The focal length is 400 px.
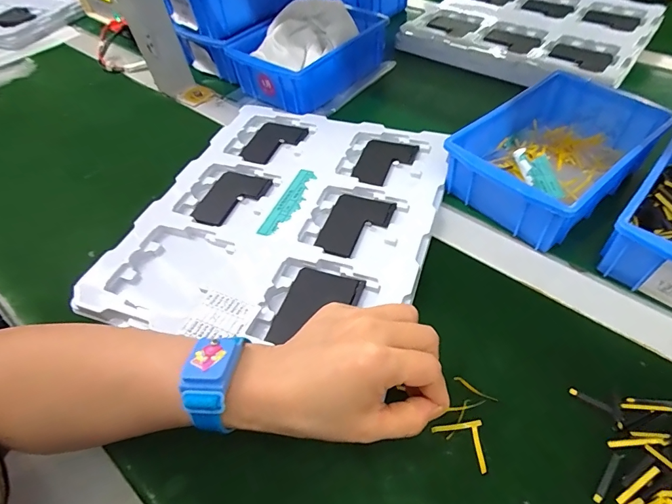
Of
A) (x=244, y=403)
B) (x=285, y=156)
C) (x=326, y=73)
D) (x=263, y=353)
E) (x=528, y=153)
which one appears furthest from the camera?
(x=326, y=73)

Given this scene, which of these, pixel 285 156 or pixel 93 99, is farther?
pixel 93 99

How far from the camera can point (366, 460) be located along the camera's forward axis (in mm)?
263

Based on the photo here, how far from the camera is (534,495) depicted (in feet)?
0.789

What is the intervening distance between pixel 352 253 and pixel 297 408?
0.173 meters

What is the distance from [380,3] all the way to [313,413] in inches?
26.10

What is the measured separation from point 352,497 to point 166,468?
0.409ft

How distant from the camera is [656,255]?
0.954ft

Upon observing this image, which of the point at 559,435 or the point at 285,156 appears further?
the point at 285,156

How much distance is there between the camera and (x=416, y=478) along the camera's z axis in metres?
0.252

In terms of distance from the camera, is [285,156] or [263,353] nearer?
[263,353]

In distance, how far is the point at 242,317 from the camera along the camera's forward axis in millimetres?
329

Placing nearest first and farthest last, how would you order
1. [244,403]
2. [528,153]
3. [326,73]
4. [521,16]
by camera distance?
[244,403] → [528,153] → [326,73] → [521,16]

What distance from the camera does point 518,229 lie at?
365 millimetres

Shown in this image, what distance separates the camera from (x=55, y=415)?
0.258 meters

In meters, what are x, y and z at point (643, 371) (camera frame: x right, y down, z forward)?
(0.224, 0.087, 0.281)

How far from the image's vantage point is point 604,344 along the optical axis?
0.979ft

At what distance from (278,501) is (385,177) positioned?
1.016ft

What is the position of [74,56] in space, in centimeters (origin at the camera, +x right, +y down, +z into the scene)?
(-47.2, -35.4, 74.6)

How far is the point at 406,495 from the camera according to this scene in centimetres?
24.7

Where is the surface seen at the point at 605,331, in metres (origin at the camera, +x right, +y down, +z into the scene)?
(0.213, 0.062, 0.305)

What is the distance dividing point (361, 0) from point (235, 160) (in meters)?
0.372

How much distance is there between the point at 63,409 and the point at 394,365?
0.685 ft
